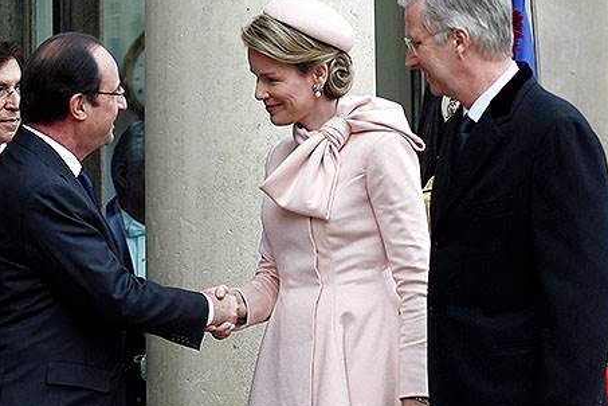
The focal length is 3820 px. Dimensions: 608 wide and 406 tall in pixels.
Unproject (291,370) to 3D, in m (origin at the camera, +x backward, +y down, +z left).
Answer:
(-9.88, 0.43, 0.03)

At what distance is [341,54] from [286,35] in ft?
0.71

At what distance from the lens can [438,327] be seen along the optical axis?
8679mm

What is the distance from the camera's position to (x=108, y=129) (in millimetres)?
9765

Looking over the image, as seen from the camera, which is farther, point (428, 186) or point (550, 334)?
point (428, 186)

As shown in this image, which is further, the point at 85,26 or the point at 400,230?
the point at 85,26

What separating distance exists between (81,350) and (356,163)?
925mm

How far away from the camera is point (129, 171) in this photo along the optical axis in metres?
16.1

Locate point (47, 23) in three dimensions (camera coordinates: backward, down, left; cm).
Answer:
(-1605, -75, 108)

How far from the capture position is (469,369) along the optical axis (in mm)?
8476

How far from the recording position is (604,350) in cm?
815

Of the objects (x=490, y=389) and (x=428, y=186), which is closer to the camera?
(x=490, y=389)

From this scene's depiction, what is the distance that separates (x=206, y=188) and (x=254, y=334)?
475mm

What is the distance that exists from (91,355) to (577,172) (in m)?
1.77

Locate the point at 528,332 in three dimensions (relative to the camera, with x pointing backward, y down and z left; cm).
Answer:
(-825, 28, -48)

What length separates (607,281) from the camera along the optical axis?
26.6ft

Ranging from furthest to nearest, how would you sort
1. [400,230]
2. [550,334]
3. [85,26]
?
[85,26] > [400,230] > [550,334]

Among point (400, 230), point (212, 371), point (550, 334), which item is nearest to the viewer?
point (550, 334)

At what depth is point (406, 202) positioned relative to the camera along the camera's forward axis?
9.55 meters

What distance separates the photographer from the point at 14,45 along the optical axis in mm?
11695

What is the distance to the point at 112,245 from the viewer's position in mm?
9655

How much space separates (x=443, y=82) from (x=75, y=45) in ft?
4.44

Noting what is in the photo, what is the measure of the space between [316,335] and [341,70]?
70 centimetres
